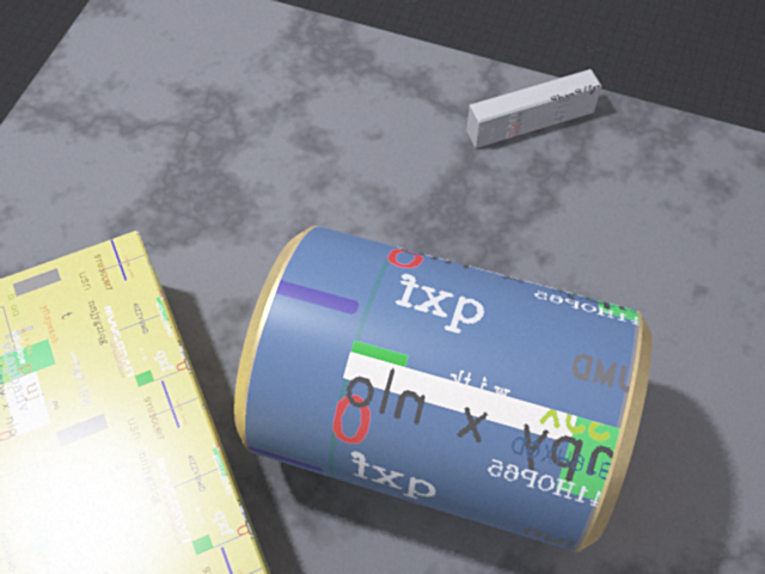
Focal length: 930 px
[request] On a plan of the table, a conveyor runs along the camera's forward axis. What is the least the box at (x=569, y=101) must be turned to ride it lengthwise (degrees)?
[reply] 70 deg
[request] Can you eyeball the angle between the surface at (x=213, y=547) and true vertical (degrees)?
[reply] 90 deg
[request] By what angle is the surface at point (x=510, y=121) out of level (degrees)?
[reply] 90 deg
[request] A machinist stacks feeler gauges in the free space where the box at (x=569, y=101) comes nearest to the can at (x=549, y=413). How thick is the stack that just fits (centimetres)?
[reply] 8.3 centimeters
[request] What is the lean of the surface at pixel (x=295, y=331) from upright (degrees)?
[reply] 73 deg
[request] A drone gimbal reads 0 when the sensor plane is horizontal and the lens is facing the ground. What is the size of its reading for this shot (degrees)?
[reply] 29 deg
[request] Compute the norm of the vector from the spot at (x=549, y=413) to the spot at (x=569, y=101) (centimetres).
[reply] 16.8 centimeters
